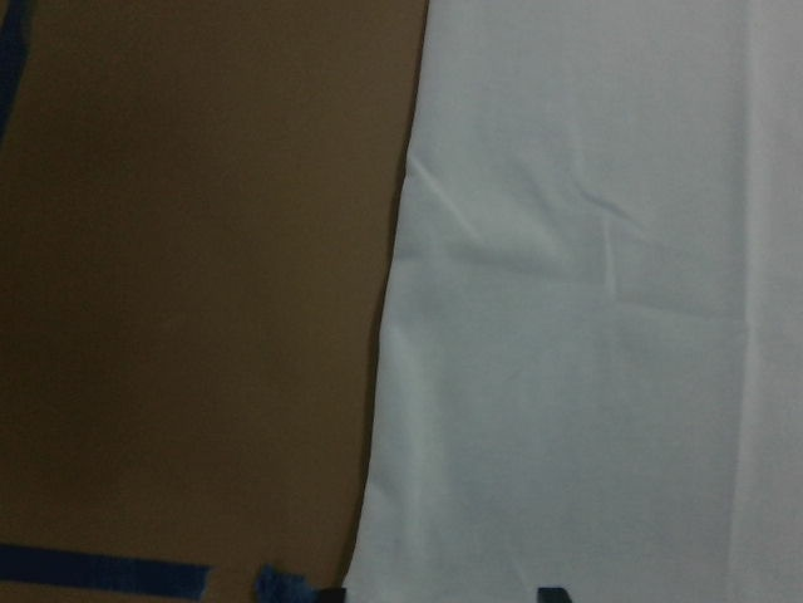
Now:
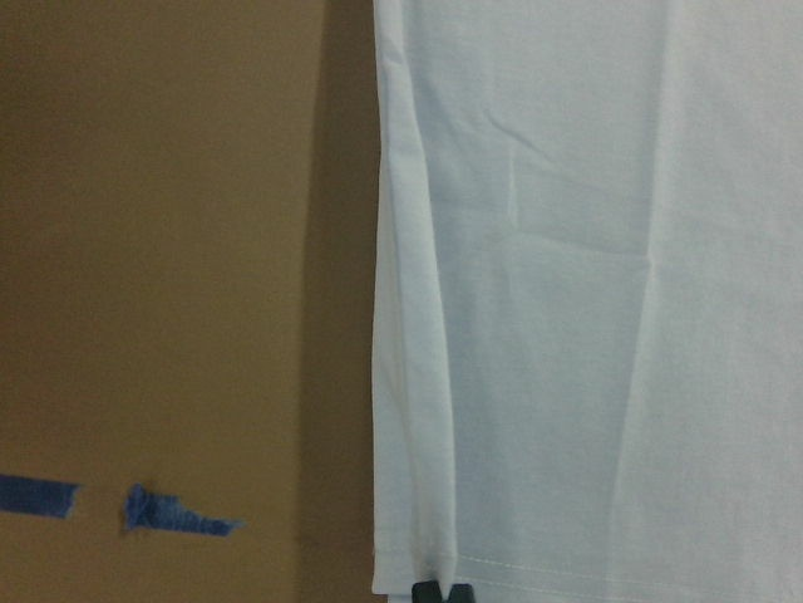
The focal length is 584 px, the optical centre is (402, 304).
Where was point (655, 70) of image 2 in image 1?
[739, 135]
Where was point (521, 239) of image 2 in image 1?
[620, 308]
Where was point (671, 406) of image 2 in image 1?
[781, 471]
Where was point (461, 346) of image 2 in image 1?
[567, 417]
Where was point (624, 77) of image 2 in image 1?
[709, 143]
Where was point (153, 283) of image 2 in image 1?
[275, 367]
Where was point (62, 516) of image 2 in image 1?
[196, 598]
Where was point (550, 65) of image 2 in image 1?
[636, 136]
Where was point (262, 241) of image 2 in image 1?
[374, 322]
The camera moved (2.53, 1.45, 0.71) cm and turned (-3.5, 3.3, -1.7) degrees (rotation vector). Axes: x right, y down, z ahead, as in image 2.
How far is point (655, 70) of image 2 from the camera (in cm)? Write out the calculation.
In image 1: (739, 135)
Lens distortion: small
With the camera's turn undone = (739, 135) rotated by (3.5, -3.3, 1.7) degrees = (707, 111)
Disparity in x = 707 - 655 = 52 px
Pixels from centre = 707 - 402 = 305 px
Depth = (focal length · move right - pixels from centre · move ahead) / disparity = (584 · 2.53 - 305 · 0.71) / 52 = (1477.52 - 216.55) / 52 = 1260.97 / 52 = 24.2 cm
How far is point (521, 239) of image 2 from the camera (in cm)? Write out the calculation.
In image 1: (620, 308)
Lens distortion: small
With the camera's turn undone = (620, 308) rotated by (3.5, -3.3, 1.7) degrees = (583, 278)
Disparity in x = 583 - 521 = 62 px
Pixels from centre = 583 - 402 = 181 px
Depth = (focal length · move right - pixels from centre · move ahead) / disparity = (584 · 2.53 - 181 · 0.71) / 62 = (1477.52 - 128.51) / 62 = 1349.01 / 62 = 21.8 cm
